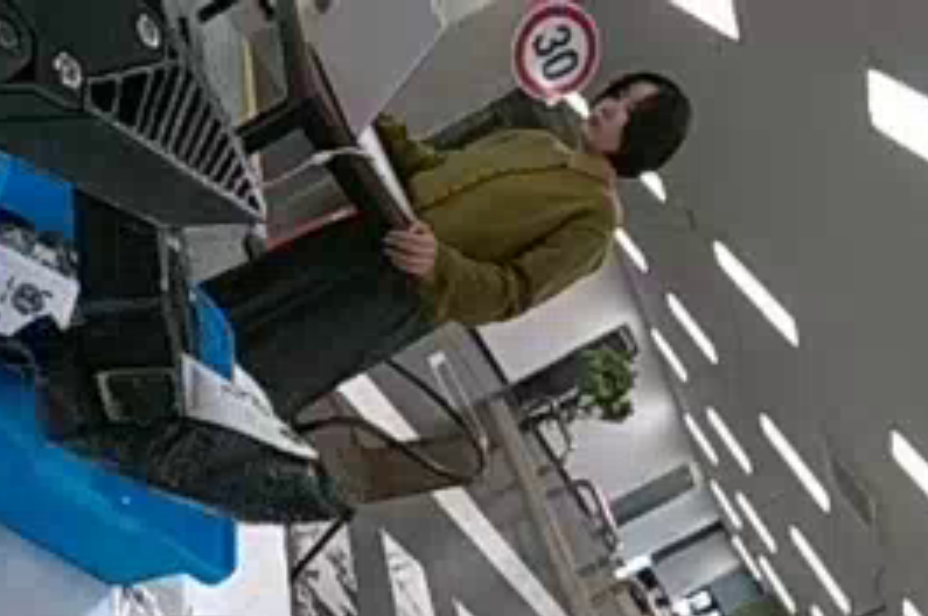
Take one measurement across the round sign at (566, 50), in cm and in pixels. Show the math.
Real span ≈ 41.4 cm
Edge pixels: (516, 50), (597, 50)
Apparent span = 597 − 516 = 81 px
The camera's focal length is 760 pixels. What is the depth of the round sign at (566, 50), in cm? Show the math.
Depth = focal length × real span ÷ apparent span = 760 × 41.4 ÷ 81 = 388.4 cm
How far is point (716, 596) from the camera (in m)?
7.490
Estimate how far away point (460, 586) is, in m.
4.228
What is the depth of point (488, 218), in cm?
168.1
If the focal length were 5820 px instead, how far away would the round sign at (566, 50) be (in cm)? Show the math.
Depth = focal length × real span ÷ apparent span = 5820 × 41.4 ÷ 81 = 2974.7 cm
